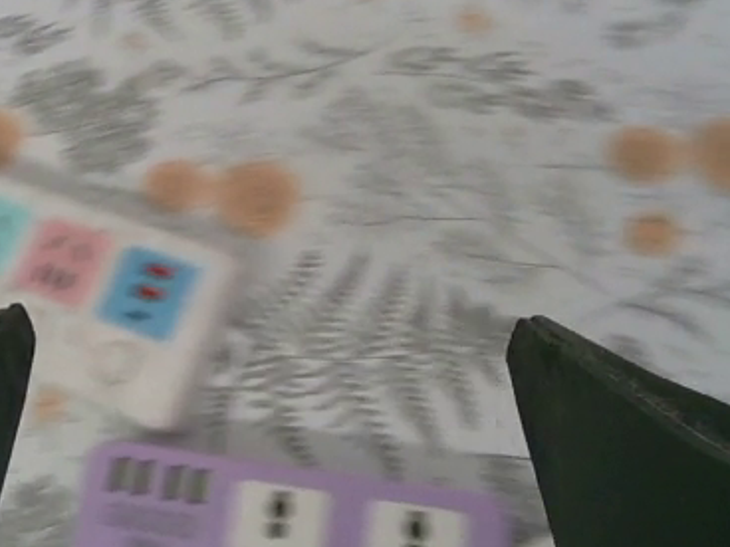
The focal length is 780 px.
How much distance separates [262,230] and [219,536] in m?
0.136

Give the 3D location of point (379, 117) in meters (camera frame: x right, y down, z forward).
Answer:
(0.007, -0.075, 0.375)

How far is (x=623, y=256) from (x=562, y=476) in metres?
0.238

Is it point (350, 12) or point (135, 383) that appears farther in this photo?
point (350, 12)

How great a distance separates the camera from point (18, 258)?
32.2 centimetres

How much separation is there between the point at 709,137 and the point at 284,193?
0.194m

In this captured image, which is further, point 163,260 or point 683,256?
point 683,256

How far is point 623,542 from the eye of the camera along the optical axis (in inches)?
4.23

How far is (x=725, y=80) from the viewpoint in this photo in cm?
37.7

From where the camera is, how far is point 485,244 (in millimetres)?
352

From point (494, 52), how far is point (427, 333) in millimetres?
146

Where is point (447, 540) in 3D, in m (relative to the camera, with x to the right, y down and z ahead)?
(0.028, 0.094, 0.284)

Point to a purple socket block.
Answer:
(304,538)

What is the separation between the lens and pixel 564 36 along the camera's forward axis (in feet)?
1.271

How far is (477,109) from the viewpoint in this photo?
1.231 ft

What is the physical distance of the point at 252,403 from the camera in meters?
0.331

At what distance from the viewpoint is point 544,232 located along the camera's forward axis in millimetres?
354

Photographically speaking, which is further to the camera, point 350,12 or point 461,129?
point 350,12
